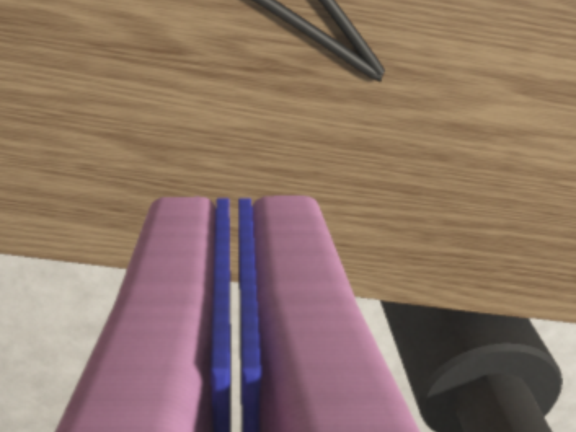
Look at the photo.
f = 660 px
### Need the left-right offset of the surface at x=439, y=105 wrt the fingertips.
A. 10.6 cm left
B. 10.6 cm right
B. 10.6 cm right

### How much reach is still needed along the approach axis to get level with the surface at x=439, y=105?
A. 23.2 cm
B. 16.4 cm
A. 23.2 cm

